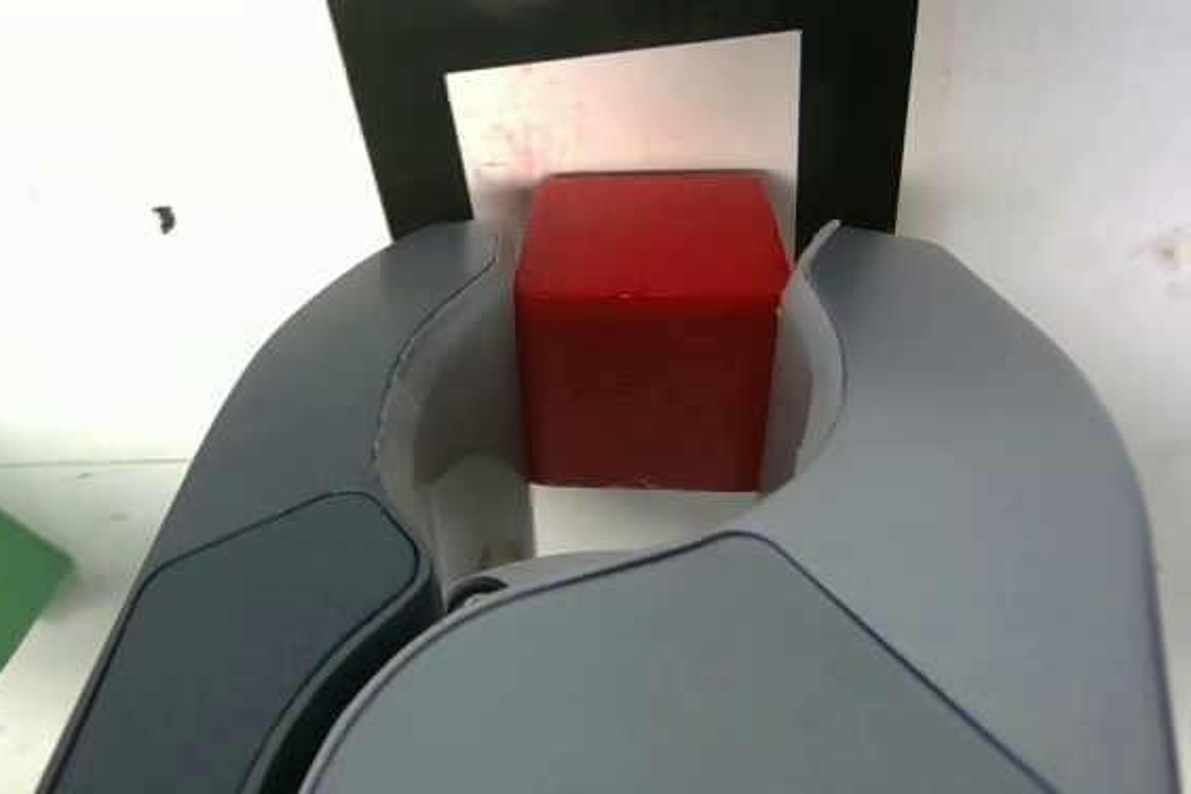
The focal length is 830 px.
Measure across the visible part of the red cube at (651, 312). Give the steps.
Physical size ≈ 5.6 cm
Edges: (651, 172), (651, 488)
Apparent size = 488 - 172 = 316 px
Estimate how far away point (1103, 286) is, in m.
0.156
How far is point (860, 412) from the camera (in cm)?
7.4
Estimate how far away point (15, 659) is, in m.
0.283
